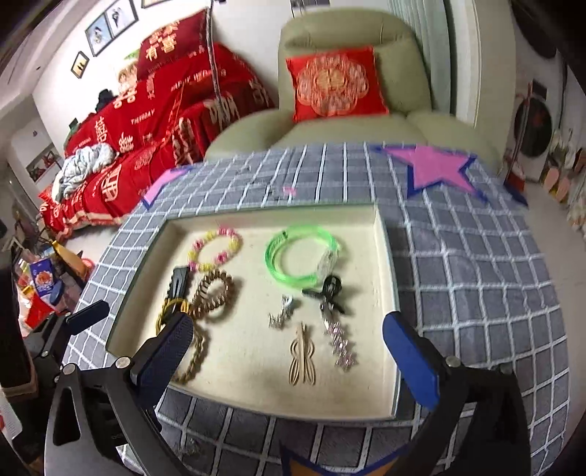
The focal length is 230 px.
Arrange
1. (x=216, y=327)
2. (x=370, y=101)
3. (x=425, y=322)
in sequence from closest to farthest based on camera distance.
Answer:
(x=425, y=322)
(x=216, y=327)
(x=370, y=101)

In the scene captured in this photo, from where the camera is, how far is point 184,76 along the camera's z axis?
1.058m

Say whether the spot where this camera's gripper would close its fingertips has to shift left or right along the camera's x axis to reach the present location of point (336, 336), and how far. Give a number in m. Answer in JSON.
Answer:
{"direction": "right", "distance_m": 0.041}

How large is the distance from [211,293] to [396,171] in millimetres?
323

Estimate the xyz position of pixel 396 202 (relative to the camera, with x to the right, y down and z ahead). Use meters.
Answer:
(0.147, -0.064, 0.274)

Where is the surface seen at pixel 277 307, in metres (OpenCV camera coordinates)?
(-0.009, 0.055, 0.213)

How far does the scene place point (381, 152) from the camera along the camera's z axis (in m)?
0.362

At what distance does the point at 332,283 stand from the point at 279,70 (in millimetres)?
1227

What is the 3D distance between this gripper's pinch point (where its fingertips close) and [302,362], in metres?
0.075

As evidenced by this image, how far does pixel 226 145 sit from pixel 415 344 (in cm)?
77.7

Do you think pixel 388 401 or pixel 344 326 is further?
pixel 344 326

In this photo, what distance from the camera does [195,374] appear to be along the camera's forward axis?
18.2 centimetres

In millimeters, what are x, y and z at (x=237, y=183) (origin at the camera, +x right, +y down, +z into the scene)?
(-88, -118, 380)

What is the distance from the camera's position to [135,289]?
0.237 m

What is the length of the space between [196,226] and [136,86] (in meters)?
1.850

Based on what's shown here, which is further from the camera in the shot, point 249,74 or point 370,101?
point 249,74

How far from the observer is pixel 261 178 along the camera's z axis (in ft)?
1.219

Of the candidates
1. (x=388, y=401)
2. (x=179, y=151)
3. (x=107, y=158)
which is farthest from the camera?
(x=107, y=158)

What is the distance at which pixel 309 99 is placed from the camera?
786mm

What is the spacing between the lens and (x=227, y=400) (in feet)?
0.527

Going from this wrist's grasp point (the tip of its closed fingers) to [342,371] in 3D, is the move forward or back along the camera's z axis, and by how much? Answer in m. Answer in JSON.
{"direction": "forward", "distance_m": 0.034}

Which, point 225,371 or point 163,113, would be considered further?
point 163,113

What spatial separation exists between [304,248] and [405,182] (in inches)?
7.66

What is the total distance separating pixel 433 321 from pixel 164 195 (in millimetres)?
513

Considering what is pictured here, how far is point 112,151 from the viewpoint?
1372 millimetres

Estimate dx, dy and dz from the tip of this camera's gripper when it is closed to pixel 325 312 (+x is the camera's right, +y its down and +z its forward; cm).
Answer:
(3.3, 2.0, 6.7)

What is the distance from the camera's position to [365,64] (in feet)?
2.229
